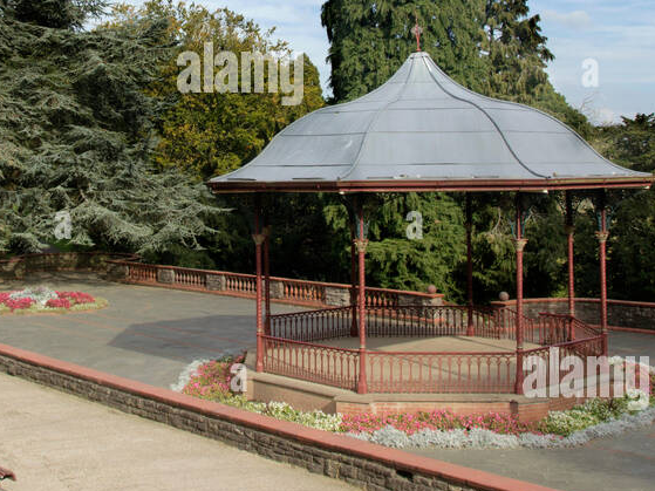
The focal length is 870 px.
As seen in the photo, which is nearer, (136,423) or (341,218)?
(136,423)

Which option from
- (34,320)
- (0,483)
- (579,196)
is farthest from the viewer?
(579,196)

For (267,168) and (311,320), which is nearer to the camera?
(267,168)

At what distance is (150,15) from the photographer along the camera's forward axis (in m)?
37.9

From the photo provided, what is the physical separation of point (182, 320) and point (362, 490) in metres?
14.3

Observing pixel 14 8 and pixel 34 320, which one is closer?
pixel 34 320

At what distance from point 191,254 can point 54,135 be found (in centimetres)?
788

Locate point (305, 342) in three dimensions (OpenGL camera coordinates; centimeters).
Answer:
(-45, -175, -1650)

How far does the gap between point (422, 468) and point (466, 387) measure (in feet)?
14.5

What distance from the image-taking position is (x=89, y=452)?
13198 millimetres

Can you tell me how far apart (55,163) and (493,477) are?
2671cm

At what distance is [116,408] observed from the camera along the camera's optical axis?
15670 millimetres

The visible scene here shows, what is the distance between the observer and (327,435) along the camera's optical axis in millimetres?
12663

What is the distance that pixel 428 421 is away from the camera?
47.9 feet

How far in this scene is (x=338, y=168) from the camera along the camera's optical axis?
15.4 m

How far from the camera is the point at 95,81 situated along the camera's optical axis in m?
35.4

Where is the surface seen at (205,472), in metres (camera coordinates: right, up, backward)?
(-1.71, -3.10, -12.42)

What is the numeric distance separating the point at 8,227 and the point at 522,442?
23.4m

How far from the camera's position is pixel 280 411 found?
1533 cm

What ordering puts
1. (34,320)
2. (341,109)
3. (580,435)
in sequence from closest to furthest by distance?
1. (580,435)
2. (341,109)
3. (34,320)

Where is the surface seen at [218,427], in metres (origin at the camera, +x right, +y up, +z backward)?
(-1.72, -2.78, -13.89)

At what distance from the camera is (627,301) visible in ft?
80.0

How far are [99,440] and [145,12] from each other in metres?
31.1
